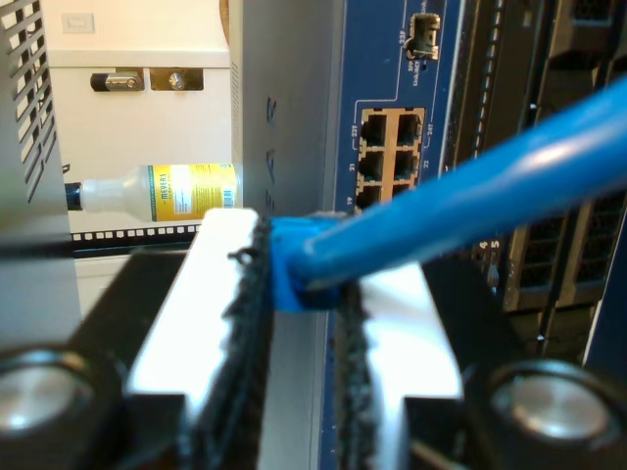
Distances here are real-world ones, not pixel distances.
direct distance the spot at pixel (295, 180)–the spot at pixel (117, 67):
2.35 metres
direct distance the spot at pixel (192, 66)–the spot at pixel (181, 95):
0.13 metres
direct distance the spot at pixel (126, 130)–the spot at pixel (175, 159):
0.22 metres
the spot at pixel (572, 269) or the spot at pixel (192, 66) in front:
the spot at pixel (572, 269)
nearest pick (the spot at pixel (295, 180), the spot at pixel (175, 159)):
the spot at pixel (295, 180)
